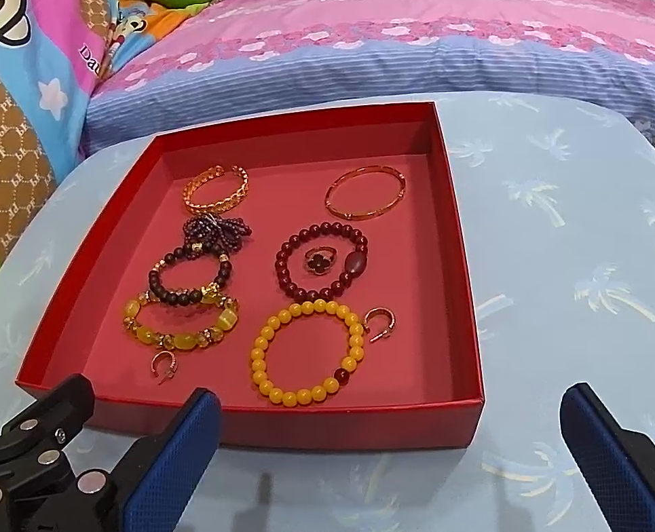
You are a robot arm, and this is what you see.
the depth at the shallow red tray located at (295, 424)?
15.8 centimetres
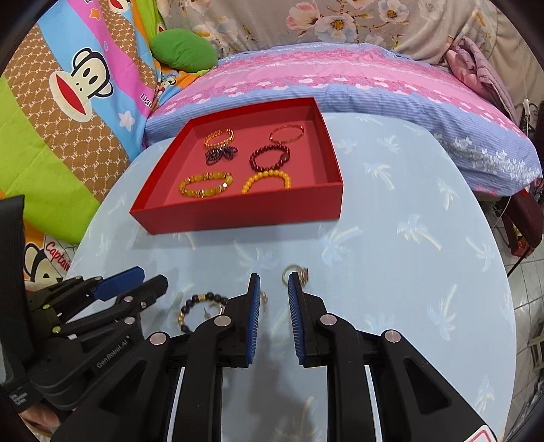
the depth at the round table located at (408, 238)?
18.3 centimetres
